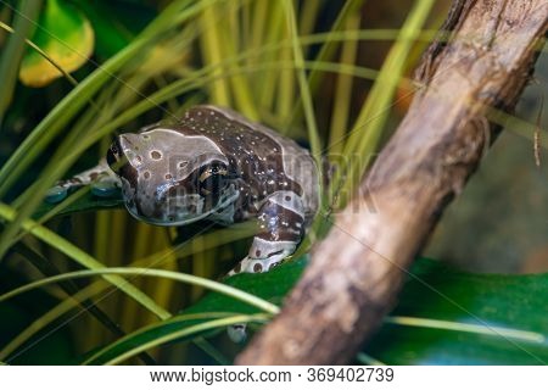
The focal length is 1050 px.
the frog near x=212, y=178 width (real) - 3.1 cm
